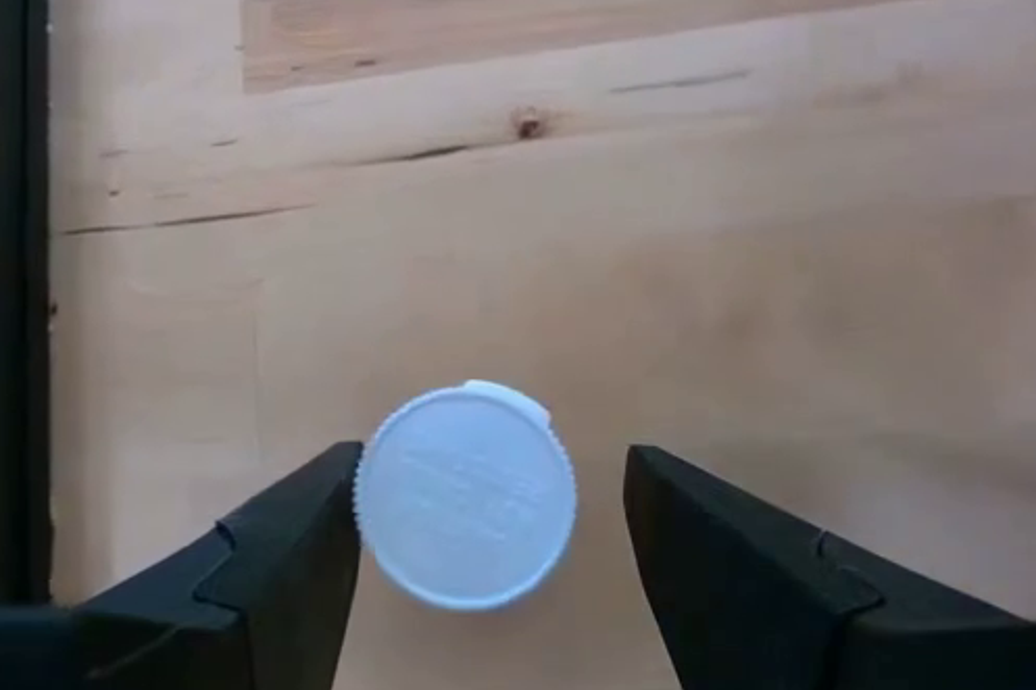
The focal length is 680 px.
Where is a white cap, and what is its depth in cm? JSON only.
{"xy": [463, 482], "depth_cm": 8.4}
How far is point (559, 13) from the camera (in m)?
0.16
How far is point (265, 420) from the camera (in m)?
0.16
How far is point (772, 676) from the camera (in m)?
0.07
